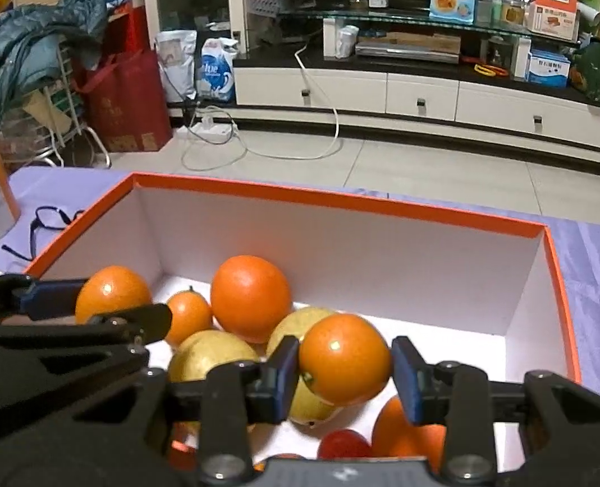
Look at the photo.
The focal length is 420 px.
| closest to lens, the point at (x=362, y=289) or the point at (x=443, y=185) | the point at (x=362, y=289) |
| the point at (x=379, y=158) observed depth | 136 cm |
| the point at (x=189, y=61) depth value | 154 cm |
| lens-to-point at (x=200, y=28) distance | 155 cm |
